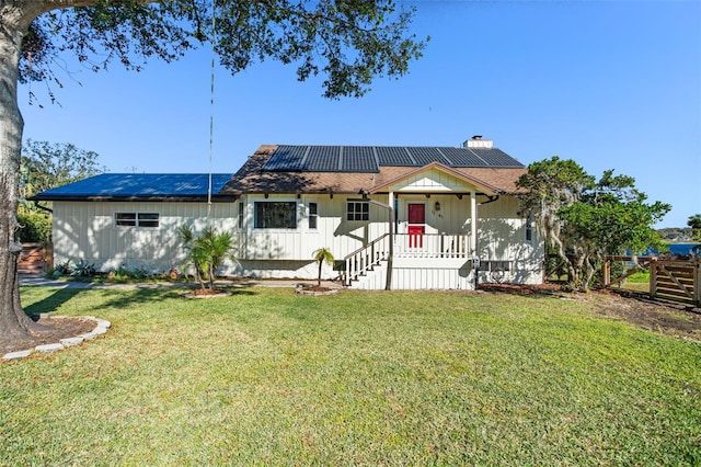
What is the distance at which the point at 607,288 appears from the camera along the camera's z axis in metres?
11.8

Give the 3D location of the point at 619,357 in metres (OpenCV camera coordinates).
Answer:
(3.76, 1.74, 4.78)

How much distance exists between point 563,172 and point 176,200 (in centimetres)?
1355

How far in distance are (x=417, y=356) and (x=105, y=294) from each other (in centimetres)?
886

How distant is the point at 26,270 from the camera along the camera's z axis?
46.5ft

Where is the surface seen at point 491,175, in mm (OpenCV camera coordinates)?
(5692, -2326, 13820)

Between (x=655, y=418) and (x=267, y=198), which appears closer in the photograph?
(x=655, y=418)

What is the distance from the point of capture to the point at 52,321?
612cm

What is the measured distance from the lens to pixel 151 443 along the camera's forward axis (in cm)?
266

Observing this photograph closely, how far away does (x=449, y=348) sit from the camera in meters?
5.08

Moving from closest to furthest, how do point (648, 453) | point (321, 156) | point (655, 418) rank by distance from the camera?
point (648, 453)
point (655, 418)
point (321, 156)

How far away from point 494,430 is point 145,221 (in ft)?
47.5

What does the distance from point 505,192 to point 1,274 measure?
1278 cm

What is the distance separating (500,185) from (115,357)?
12.6 m

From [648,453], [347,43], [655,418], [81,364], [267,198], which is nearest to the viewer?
[648,453]

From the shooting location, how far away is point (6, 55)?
5.19 m

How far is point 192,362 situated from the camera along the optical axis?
14.4 feet

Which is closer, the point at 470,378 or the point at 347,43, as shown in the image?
the point at 470,378

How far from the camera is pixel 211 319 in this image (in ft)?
21.9

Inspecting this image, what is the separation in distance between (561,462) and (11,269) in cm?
747

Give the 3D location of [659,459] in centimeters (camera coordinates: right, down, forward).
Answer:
(233, 171, 258)

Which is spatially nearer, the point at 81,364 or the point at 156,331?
the point at 81,364

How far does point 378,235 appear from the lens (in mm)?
13016
